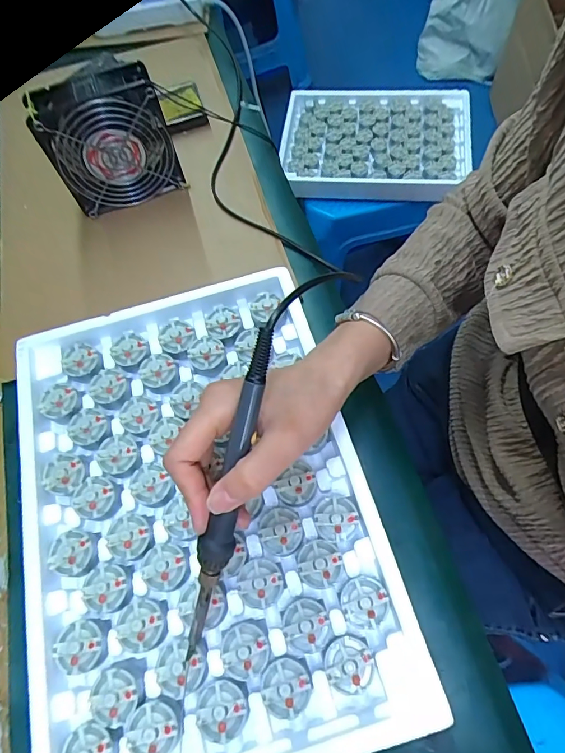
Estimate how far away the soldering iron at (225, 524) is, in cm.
25.8
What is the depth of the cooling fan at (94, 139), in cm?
44.2
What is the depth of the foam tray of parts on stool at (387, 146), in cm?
82.9
